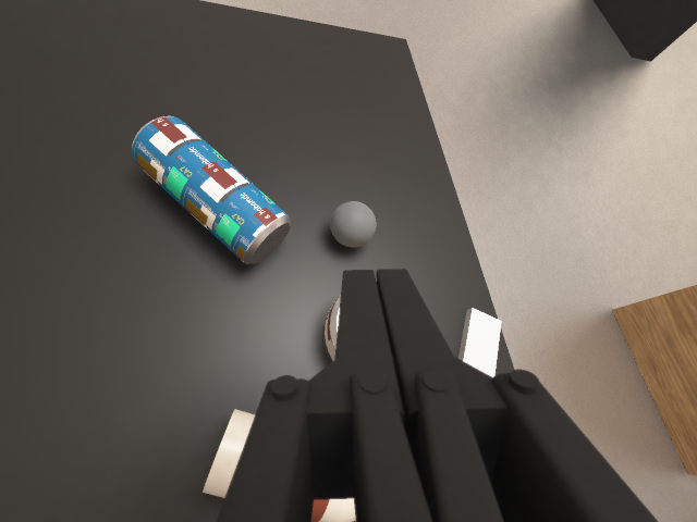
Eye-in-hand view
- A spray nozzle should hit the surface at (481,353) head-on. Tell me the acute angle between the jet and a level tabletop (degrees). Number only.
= 90
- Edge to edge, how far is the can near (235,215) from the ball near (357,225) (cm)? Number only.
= 3.8
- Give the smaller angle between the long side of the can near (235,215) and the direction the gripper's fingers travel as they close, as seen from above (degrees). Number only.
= 41
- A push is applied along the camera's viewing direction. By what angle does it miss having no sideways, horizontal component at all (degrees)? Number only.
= 29
